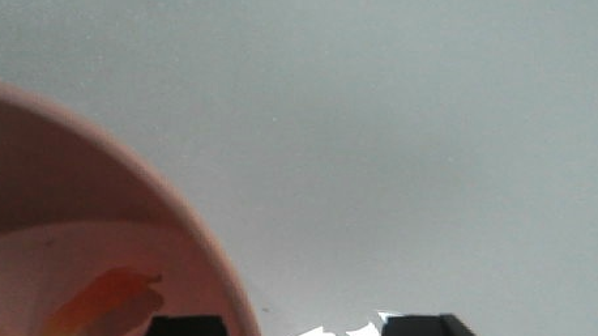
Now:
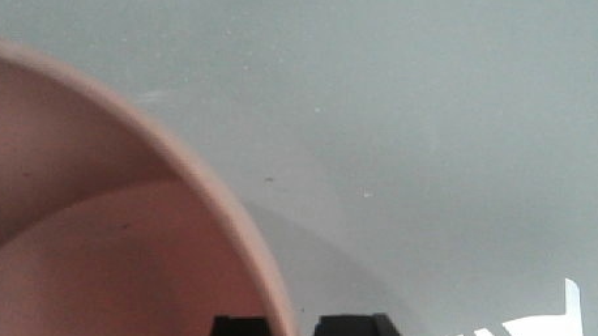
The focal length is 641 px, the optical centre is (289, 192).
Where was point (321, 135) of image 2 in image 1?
[317, 262]
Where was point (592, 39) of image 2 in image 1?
[559, 231]
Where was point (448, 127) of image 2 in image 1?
[428, 278]
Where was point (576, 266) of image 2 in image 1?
out of view
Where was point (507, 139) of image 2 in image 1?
[474, 299]
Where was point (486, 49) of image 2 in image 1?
[474, 218]
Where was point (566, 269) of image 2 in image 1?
out of view
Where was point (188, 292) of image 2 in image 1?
out of view
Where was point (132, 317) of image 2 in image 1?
out of view
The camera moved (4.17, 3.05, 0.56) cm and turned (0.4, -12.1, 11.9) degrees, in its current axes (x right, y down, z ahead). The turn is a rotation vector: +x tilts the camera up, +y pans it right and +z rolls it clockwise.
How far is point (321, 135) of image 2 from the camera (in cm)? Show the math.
Match in image 1: (317, 262)
Lens distortion: small
Corrected for the turn = (317, 262) rotated by (-0.4, 12.1, -11.9) degrees = (470, 247)
Shift in x = 470 - 321 = 149 px
Pixels from centre = 470 - 289 = 181 px
Depth = (focal length * move right - pixels from centre * move ahead) / shift = (641 * 4.17 - 181 * 0.56) / 149 = (2672.97 - 101.36) / 149 = 2571.61 / 149 = 17.3 cm
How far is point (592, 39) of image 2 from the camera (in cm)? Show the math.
Match in image 1: (559, 231)
Lens distortion: small
Corrected for the turn = (559, 231) rotated by (-0.4, 12.1, -11.9) degrees = (739, 162)
Shift in x = 739 - 592 = 147 px
Pixels from centre = 739 - 289 = 450 px
Depth = (focal length * move right - pixels from centre * move ahead) / shift = (641 * 4.17 - 450 * 0.56) / 147 = (2672.97 - 252) / 147 = 2420.97 / 147 = 16.5 cm
